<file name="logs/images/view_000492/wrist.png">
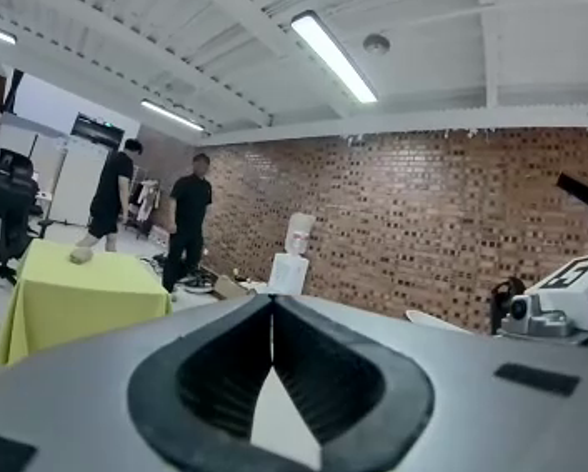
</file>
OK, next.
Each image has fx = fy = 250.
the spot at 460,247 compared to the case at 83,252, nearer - The case at 83,252.
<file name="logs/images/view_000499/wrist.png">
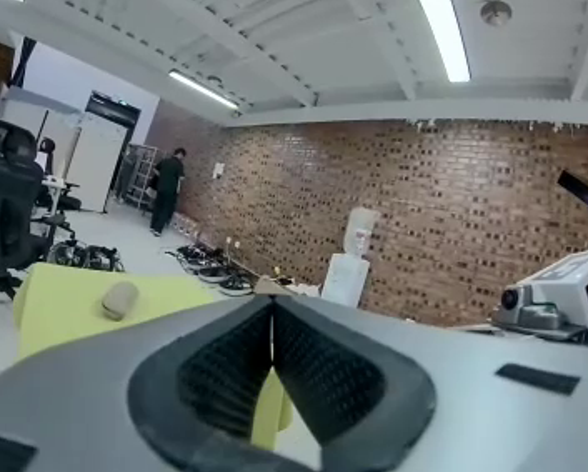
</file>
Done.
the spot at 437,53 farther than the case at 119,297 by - 1.26 metres.
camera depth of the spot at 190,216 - 5.09 metres.
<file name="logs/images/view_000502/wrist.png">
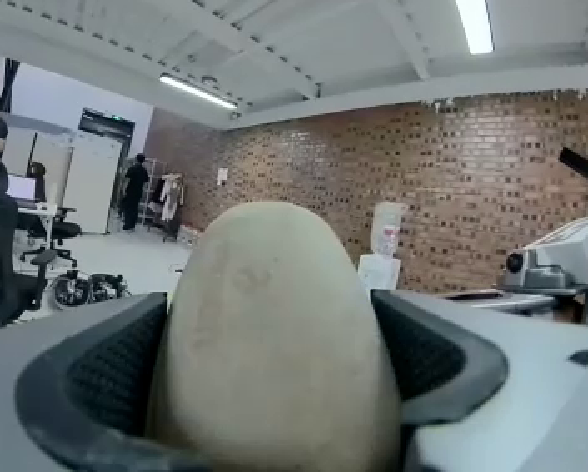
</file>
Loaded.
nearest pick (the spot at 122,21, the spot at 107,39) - The spot at 122,21.
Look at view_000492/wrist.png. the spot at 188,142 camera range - 5.00 metres.
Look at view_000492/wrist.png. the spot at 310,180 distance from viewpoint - 3.29 metres.
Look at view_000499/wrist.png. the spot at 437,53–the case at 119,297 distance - 2.92 metres.
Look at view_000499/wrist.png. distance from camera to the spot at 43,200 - 2.15 metres.
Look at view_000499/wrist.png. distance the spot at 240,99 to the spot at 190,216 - 2.66 metres.
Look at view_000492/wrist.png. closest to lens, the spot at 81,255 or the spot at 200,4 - The spot at 81,255.
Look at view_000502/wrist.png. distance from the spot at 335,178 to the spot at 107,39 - 3.55 metres.
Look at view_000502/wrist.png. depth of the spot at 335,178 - 2.97 metres.
